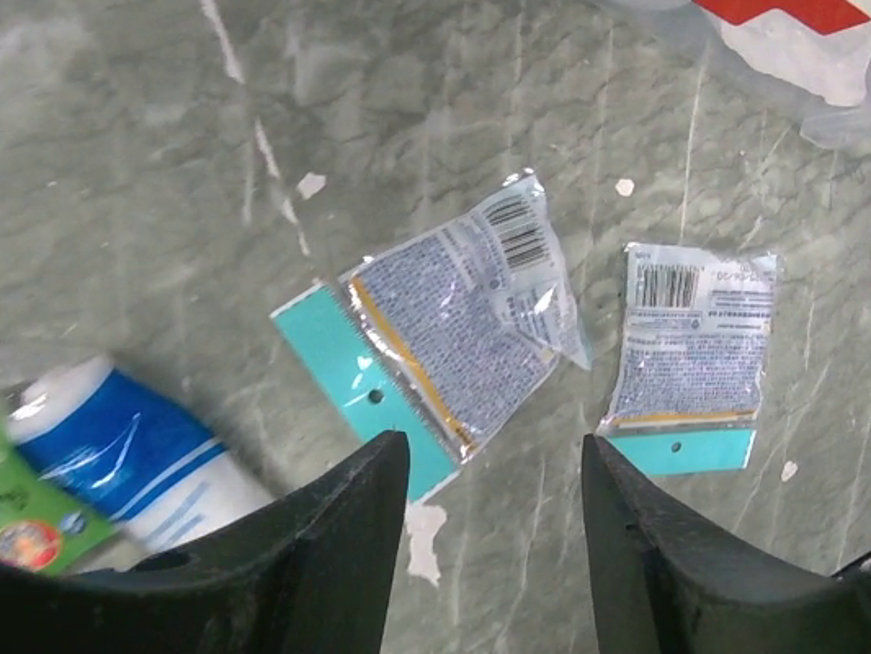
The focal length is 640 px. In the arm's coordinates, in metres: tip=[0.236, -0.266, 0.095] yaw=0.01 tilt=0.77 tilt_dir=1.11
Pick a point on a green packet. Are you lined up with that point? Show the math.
Green packet: at (48, 528)
Spot straight below the gripper: (432, 384)
Error right in the picture ~ -0.113 m
Error up in the picture ~ -0.028 m
Picture right, in the arm's axes = (cos(yaw), sin(yaw)) = (cos(0.01), sin(0.01)) = (1.000, 0.010)
Picture up, in the arm's axes = (-sin(yaw), cos(yaw)) = (-0.010, 1.000)
Move = error right * picture right + error up * picture up = -0.113 * (1.000, 0.010) + (-0.028) * (-0.010, 1.000) = (-0.113, -0.029) m
Goal = tip + move = (0.236, -0.266) + (-0.113, -0.029) = (0.123, -0.295) m
Distance to move = sqrt((-0.113)**2 + (-0.029)**2) = 0.117 m
Lined up (within 0.02 m)? 0.117 >= 0.02, so no
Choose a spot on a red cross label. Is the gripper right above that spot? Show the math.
Red cross label: at (737, 0)
Spot straight below the gripper: (432, 384)
Error right in the picture ~ 0.085 m
Error up in the picture ~ 0.119 m
Picture right, in the arm's axes = (cos(yaw), sin(yaw)) = (cos(0.01), sin(0.01)) = (1.000, 0.010)
Picture up, in the arm's axes = (-sin(yaw), cos(yaw)) = (-0.010, 1.000)
Move = error right * picture right + error up * picture up = 0.085 * (1.000, 0.010) + 0.119 * (-0.010, 1.000) = (0.084, 0.120) m
Goal = tip + move = (0.236, -0.266) + (0.084, 0.120) = (0.320, -0.146) m
Distance to move = sqrt(0.084**2 + 0.120**2) = 0.146 m
Lined up (within 0.02 m)? 0.146 >= 0.02, so no
